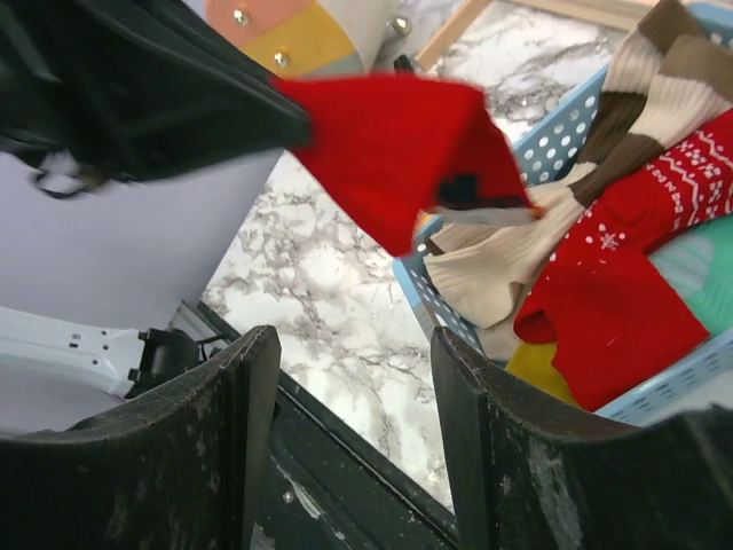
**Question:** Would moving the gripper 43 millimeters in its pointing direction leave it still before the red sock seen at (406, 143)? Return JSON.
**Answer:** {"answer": true}

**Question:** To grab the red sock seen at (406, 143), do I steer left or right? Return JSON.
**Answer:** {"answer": "right"}

